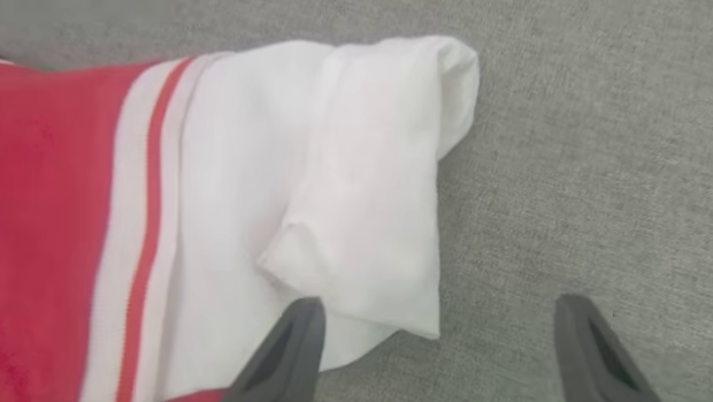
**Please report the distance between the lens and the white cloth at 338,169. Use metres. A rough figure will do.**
0.14 metres

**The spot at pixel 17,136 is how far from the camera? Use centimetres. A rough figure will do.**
16 centimetres

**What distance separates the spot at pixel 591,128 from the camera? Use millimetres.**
176 millimetres

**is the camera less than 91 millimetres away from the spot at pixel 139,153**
no

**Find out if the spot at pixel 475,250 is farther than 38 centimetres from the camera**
no

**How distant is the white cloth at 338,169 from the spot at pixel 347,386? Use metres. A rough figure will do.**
0.06 metres

